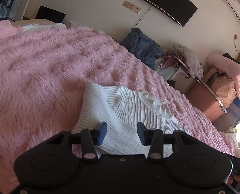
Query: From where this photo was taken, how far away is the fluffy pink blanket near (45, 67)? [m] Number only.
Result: 0.190
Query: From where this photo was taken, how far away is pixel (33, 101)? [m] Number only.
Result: 0.132
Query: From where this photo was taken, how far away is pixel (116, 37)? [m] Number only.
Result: 1.423
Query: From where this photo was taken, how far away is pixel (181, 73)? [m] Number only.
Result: 1.511
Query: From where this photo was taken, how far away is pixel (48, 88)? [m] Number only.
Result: 0.166
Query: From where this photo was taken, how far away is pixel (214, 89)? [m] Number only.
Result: 1.069
